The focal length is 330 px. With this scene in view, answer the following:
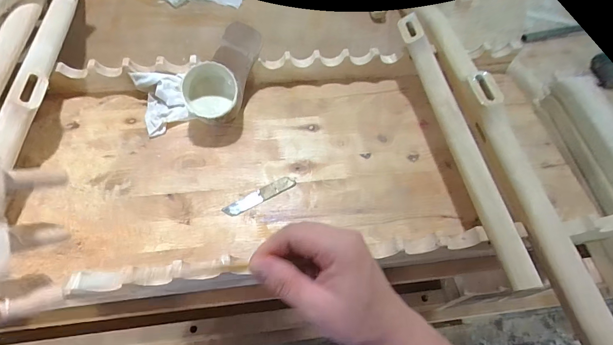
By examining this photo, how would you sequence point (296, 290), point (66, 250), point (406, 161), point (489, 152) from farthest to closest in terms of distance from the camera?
point (406, 161)
point (489, 152)
point (66, 250)
point (296, 290)

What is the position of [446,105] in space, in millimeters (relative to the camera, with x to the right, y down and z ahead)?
(189, -90, 446)

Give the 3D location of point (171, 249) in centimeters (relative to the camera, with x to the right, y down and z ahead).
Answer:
(-16.7, 9.5, 40.9)

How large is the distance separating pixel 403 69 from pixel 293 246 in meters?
0.439

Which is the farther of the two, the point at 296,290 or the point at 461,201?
the point at 461,201

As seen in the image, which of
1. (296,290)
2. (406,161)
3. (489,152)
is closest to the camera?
(296,290)

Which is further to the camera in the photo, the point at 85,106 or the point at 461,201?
the point at 85,106

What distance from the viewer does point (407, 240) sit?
0.397 metres

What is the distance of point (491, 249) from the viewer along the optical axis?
382 mm

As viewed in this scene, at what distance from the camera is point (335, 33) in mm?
673

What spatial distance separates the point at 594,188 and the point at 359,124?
0.351 m

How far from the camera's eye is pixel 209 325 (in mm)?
463

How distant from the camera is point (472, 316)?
1.823ft

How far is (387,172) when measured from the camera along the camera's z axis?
47.5 cm

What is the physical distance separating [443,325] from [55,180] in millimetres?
577

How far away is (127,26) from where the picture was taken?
66.6cm

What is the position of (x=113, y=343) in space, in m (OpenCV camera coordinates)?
(-0.262, 0.232, 0.449)

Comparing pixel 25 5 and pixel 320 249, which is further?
pixel 25 5

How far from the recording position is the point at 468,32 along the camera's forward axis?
2.752ft

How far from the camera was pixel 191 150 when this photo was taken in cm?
48.6

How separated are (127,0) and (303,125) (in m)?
0.516

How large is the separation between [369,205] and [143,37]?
55.0 centimetres

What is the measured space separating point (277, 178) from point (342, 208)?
0.101 meters
